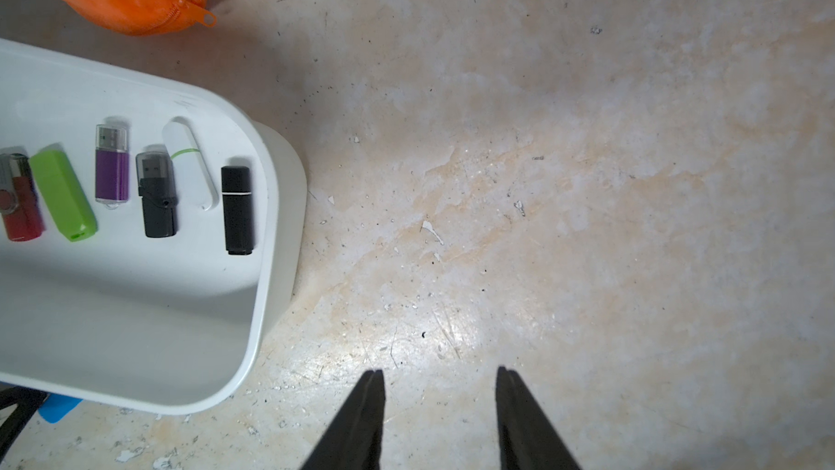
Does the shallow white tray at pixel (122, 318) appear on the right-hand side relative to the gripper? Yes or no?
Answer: no
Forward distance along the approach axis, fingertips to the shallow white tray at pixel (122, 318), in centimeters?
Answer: 9.8 cm
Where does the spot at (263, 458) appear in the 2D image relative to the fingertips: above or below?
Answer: below
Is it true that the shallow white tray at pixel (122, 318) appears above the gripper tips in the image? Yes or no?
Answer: yes
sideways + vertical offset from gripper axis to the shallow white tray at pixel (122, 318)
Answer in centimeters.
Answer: 21.2 cm left, 6.9 cm down
